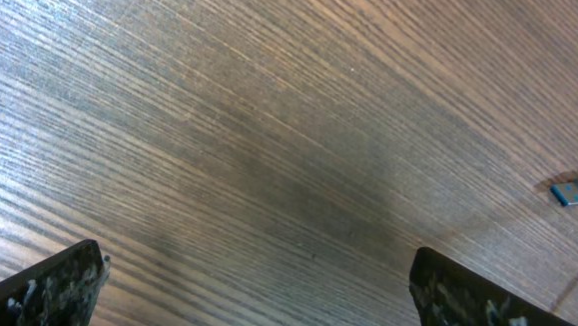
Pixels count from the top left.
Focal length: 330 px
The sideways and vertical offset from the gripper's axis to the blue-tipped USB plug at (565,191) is 17 centimetres right and 3 centimetres down.
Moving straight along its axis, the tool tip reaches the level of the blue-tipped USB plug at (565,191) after 8 centimetres.
